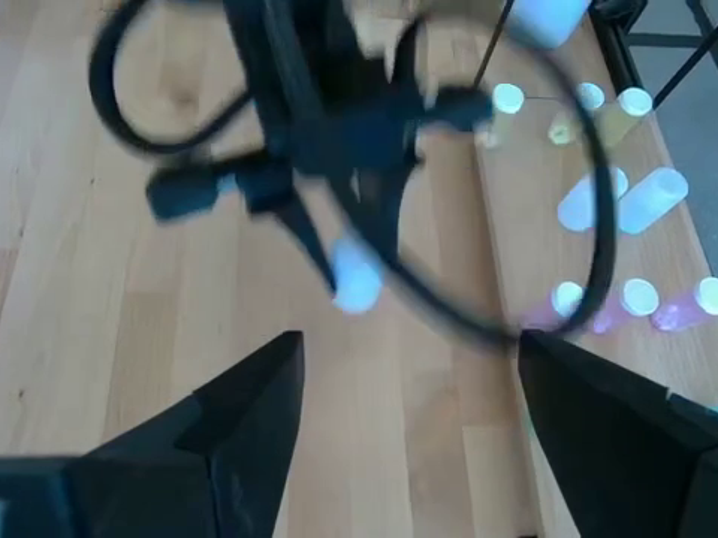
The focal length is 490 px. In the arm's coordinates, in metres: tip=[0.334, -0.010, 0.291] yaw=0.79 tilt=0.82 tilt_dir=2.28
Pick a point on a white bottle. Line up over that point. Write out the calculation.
White bottle: at (660, 192)
Going straight down, the gripper lands at: (343, 460)
Error right in the picture ≈ 0.247 m
Error up in the picture ≈ 0.197 m
Picture right, in the arm's axes = (cos(yaw), sin(yaw)) = (cos(0.79), sin(0.79)) = (0.704, 0.710)
Picture up, in the arm's axes = (-sin(yaw), cos(yaw)) = (-0.710, 0.704)
Move = error right × picture right + error up × picture up = 0.247 × (0.704, 0.710) + 0.197 × (-0.710, 0.704) = (0.034, 0.314) m
Goal = tip + move = (0.334, -0.010) + (0.034, 0.314) = (0.368, 0.304) m
Distance to move = √(0.034² + 0.314²) = 0.316 m
Lined up to begin with (within 0.02 m)? 0.316 ≥ 0.02, so no
